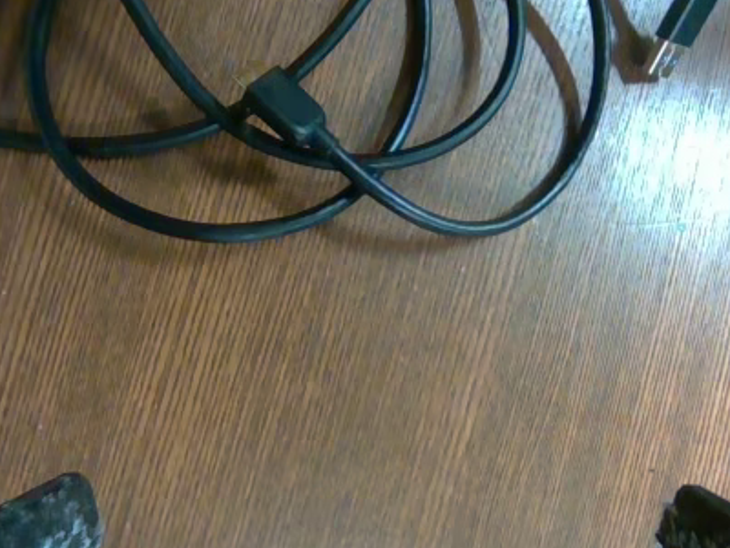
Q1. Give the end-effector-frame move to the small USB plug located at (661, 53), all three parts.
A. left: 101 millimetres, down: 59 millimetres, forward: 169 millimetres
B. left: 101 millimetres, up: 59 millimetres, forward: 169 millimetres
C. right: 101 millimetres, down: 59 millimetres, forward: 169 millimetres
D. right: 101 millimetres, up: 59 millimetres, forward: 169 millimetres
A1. D

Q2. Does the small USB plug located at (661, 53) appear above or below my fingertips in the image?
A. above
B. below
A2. A

